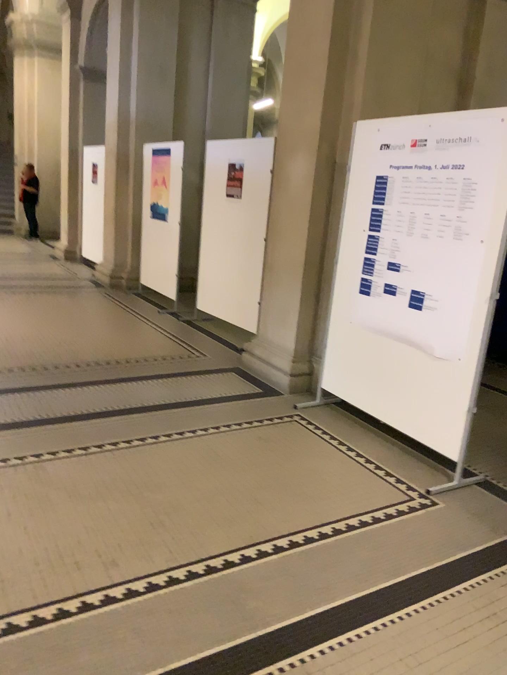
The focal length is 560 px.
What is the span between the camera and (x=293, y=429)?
3514 millimetres

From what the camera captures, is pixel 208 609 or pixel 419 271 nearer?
pixel 208 609

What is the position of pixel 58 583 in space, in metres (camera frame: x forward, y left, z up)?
(1.98, 0.69, -0.90)

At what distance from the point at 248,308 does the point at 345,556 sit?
2.77 meters

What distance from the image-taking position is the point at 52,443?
2998mm

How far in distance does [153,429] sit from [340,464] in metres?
1.11

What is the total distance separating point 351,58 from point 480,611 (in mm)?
3351

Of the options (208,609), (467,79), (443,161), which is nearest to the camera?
(208,609)

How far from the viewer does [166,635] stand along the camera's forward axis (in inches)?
71.4

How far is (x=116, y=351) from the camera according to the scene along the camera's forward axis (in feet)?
15.4

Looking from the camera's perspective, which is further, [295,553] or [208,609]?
[295,553]

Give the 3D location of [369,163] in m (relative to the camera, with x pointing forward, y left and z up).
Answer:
(3.43, -0.72, 1.02)

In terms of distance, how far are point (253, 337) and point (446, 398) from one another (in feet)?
6.58

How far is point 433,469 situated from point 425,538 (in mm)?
693

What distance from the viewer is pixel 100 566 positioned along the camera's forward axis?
209cm

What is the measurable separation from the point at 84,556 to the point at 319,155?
9.94 ft

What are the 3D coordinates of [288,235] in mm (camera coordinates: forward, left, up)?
(4180, -263, 713)

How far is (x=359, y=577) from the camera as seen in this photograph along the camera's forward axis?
219cm

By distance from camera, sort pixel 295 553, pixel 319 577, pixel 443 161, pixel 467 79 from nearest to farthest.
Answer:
pixel 319 577, pixel 295 553, pixel 443 161, pixel 467 79

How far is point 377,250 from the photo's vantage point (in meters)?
3.43

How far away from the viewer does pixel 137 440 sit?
3.15 metres

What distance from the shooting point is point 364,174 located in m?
3.46

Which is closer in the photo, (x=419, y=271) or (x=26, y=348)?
(x=419, y=271)
